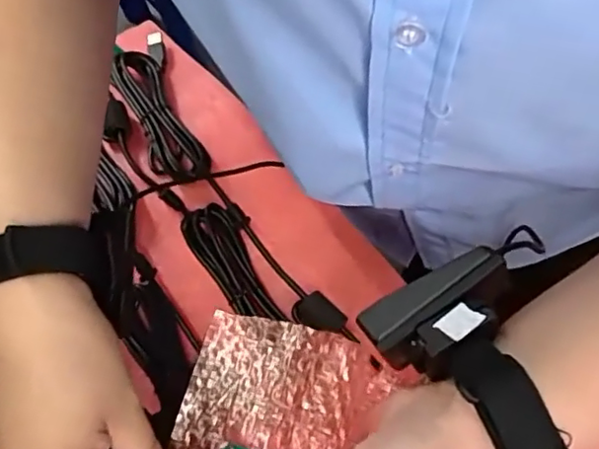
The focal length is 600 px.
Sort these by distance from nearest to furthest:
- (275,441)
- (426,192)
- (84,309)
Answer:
(84,309) < (275,441) < (426,192)

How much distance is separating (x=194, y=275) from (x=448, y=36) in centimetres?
26.6

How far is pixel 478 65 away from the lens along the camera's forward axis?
0.209m

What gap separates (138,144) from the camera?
0.469 metres

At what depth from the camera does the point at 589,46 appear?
0.631 feet

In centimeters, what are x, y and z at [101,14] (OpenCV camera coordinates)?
(-11.4, -11.9, 34.1)

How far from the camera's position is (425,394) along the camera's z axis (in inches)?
10.70

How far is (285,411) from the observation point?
12.05 inches

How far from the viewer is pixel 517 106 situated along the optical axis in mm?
227

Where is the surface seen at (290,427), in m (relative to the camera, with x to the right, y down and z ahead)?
(-0.005, 0.104, 0.300)

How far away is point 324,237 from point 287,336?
11.7 centimetres

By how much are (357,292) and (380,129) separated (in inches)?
6.61

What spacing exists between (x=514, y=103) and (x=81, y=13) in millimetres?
235

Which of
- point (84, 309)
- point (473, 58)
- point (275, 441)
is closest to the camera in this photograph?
point (473, 58)

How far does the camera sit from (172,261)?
42.3 centimetres

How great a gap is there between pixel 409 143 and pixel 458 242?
21.1cm

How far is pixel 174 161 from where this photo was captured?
0.457 m

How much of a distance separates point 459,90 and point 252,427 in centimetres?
19.5

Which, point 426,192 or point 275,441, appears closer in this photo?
point 275,441

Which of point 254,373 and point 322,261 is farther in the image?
point 322,261

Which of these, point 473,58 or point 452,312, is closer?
point 473,58

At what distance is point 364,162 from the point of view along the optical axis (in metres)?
0.302

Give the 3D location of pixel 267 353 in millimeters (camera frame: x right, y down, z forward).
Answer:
(-18, 72, 326)
